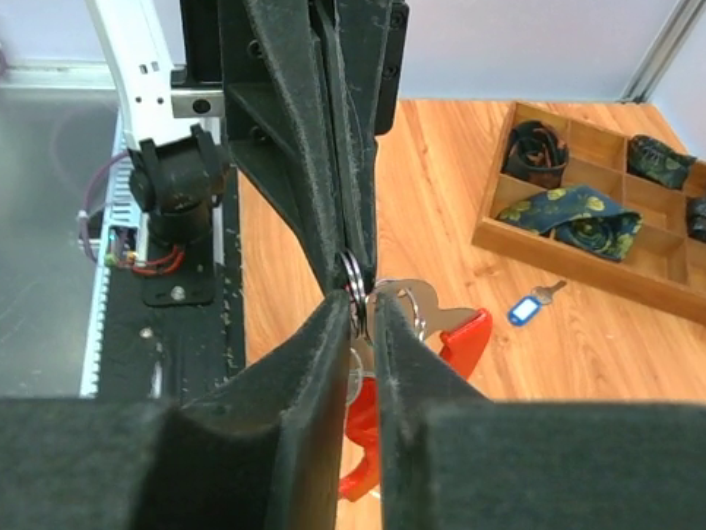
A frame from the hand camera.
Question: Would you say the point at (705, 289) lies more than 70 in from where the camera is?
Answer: No.

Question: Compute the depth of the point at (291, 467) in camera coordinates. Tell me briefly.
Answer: The point at (291, 467) is at a depth of 2.6 in.

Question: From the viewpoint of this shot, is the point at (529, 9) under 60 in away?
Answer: Yes.

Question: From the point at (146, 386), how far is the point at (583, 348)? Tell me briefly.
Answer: Straight-line distance, the point at (146, 386) to the point at (583, 348): 18.2 in.

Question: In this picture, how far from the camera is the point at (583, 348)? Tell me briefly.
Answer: The distance from the camera to the point at (583, 348) is 25.0 in.

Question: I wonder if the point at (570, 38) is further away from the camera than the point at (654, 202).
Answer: Yes.

